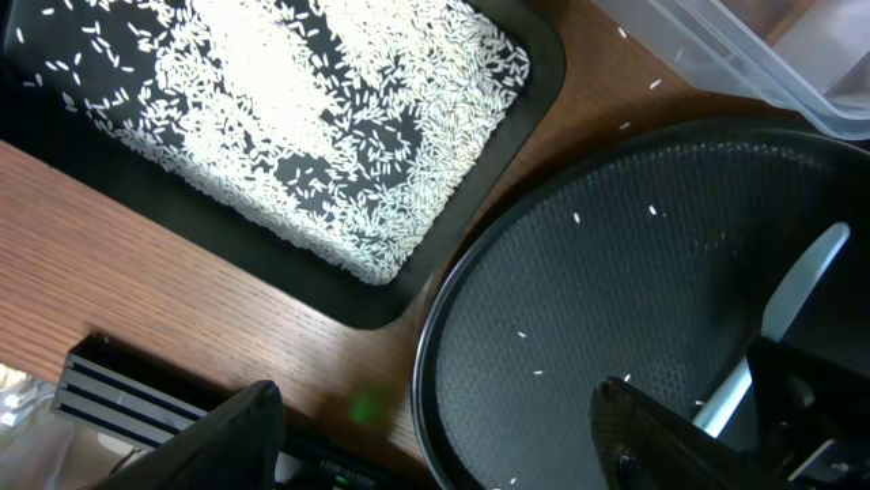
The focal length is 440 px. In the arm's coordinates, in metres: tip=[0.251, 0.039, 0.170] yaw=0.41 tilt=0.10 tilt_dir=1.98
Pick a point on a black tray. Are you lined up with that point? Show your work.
Black tray: at (49, 134)
Spot straight below the gripper: (437, 196)
Error right in the image: about -0.212 m
Error up in the image: about 0.037 m
Image right, in the arm's axes = (cos(yaw), sin(yaw)) = (cos(0.41), sin(0.41)) = (0.917, 0.399)
Image up, in the arm's axes = (-sin(yaw), cos(yaw)) = (-0.399, 0.917)
Move = error right * image right + error up * image up = -0.212 * (0.917, 0.399) + 0.037 * (-0.399, 0.917) = (-0.209, -0.051) m
Goal = tip + move = (0.251, 0.039) + (-0.209, -0.051) = (0.042, -0.012) m
Length of the move = sqrt((-0.209)^2 + (-0.051)^2) = 0.215 m
Lined up (within 0.02 m)? 0.215 >= 0.02, so no
